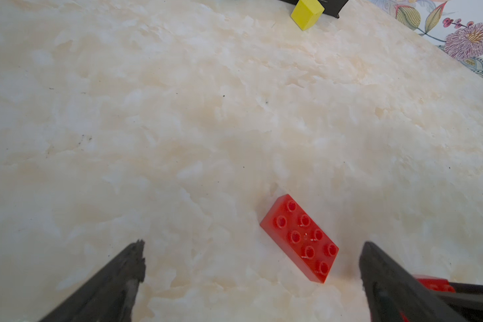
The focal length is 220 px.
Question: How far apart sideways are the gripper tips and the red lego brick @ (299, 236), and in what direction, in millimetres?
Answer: 37 millimetres right

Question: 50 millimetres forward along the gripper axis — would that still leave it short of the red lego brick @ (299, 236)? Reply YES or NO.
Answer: YES

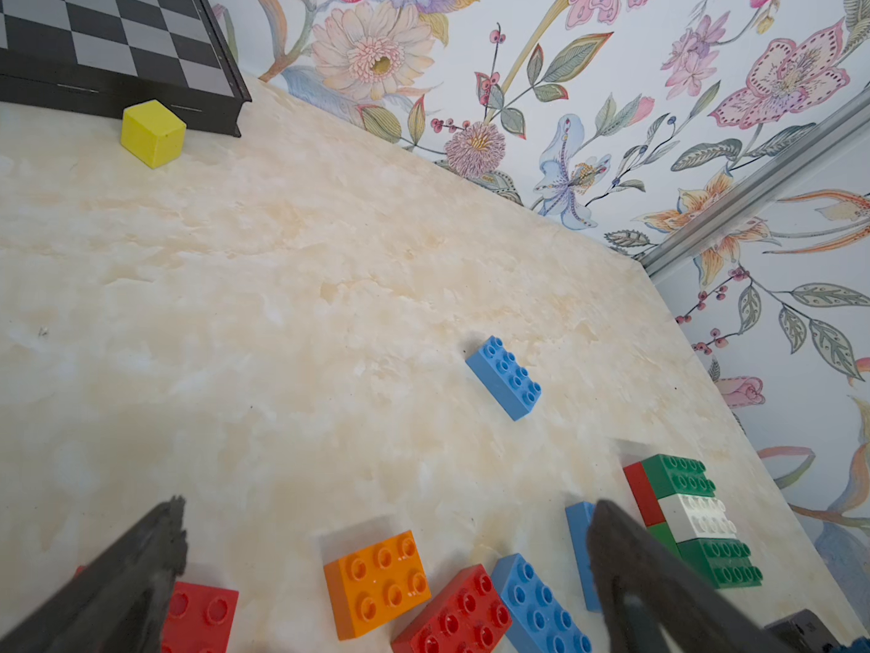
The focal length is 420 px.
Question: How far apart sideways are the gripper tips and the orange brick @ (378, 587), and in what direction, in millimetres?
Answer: 5 millimetres left

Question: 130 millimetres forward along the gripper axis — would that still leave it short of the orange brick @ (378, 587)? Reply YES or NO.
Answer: NO

